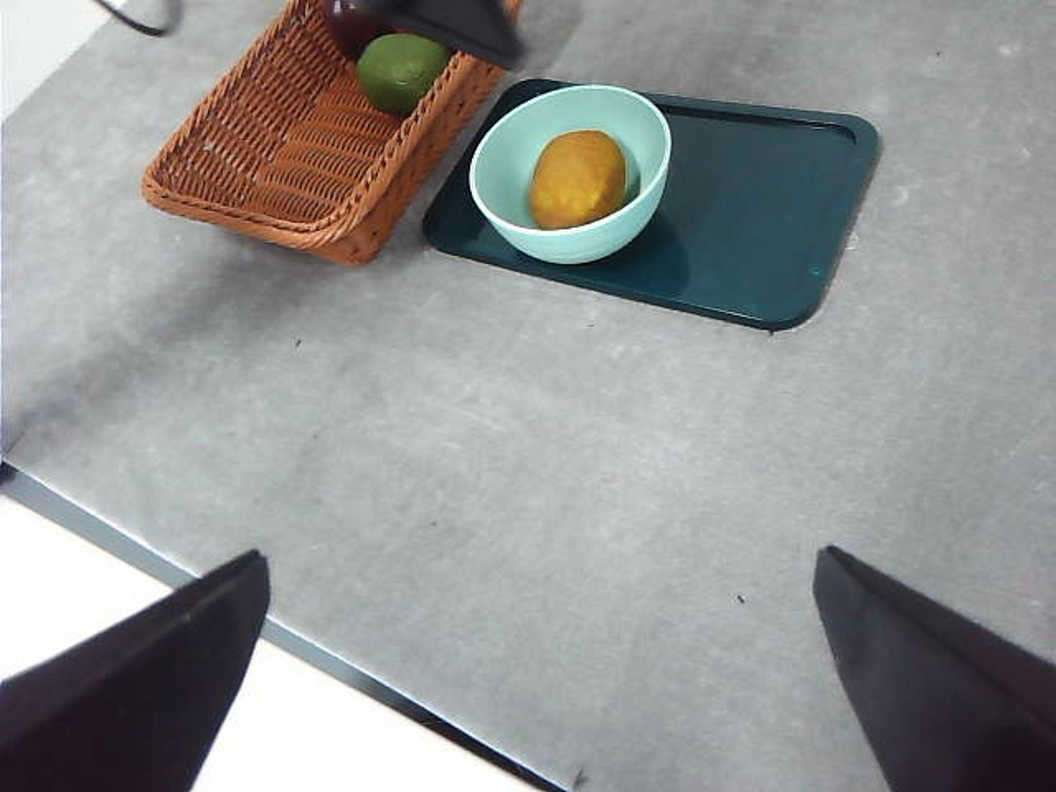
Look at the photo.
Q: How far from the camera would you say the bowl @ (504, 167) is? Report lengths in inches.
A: About 19 in.
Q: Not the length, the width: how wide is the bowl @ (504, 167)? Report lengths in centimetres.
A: About 12 cm.
